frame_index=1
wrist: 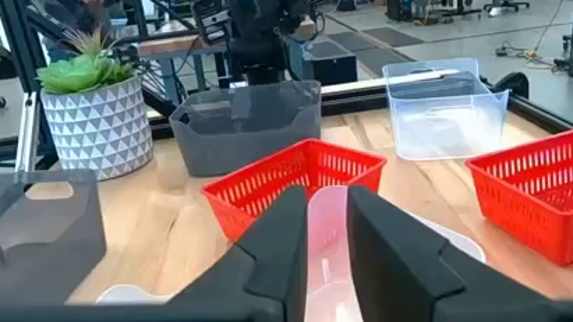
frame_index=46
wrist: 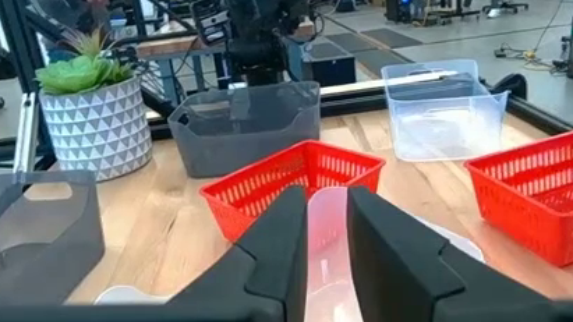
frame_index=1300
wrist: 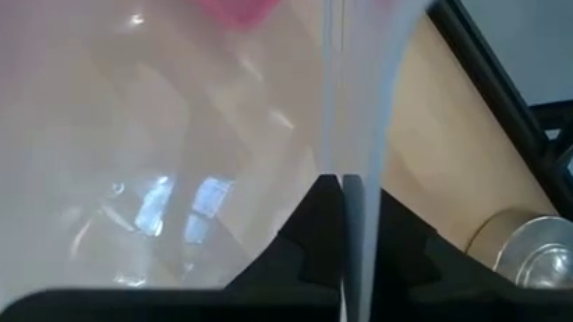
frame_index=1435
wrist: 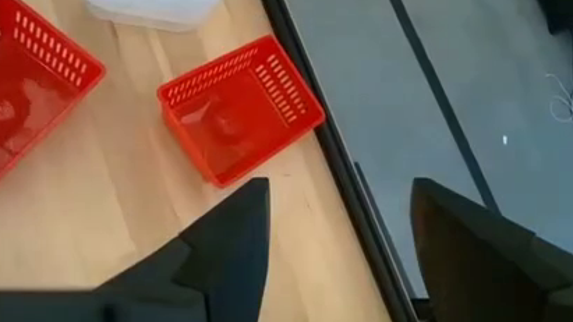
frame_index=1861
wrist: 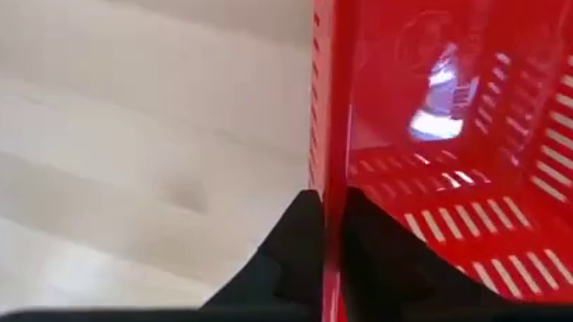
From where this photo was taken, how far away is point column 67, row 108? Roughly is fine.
~24 centimeters
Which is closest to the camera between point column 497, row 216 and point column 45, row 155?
point column 497, row 216
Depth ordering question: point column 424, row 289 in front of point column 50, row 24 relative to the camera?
yes
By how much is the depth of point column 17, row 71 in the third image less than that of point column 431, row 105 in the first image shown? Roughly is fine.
26 centimeters
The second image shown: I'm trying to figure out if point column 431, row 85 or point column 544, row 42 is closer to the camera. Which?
point column 431, row 85
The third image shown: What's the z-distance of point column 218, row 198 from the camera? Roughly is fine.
~34 centimeters
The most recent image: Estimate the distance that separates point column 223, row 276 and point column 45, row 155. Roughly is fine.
~12 centimeters
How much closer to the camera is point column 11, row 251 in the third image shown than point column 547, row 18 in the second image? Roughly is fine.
446 centimeters
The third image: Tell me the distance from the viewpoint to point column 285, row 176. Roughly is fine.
~35 centimeters
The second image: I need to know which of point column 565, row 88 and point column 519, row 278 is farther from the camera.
point column 565, row 88
